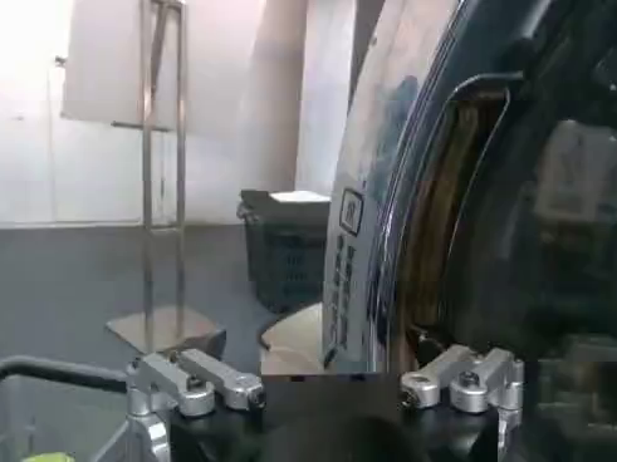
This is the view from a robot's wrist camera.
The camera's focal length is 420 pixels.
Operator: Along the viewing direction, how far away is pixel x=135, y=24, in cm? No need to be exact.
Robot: 123
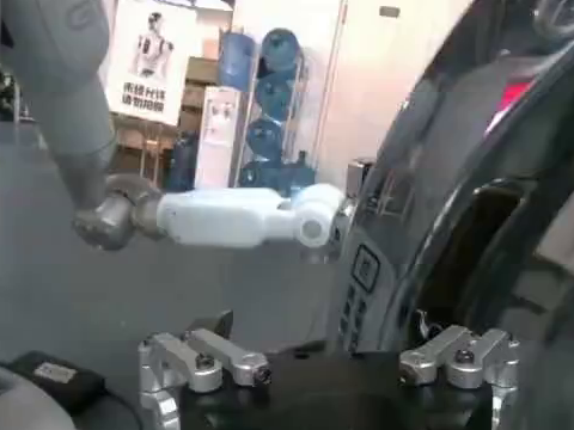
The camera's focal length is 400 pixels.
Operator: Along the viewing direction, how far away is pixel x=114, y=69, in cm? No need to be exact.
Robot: 254
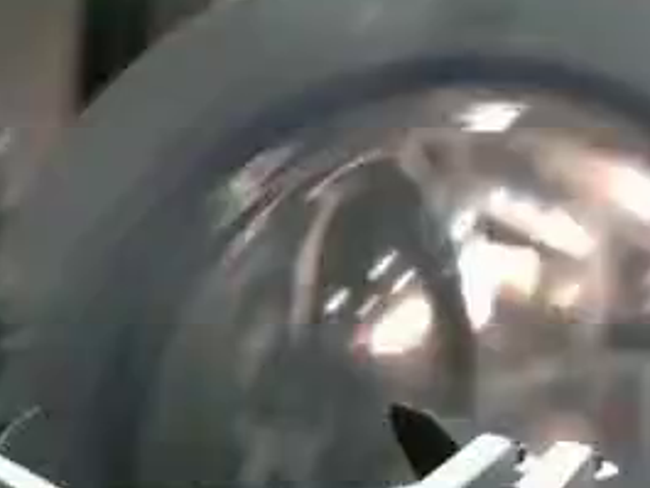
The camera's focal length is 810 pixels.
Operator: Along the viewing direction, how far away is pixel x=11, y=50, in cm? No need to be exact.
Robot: 45
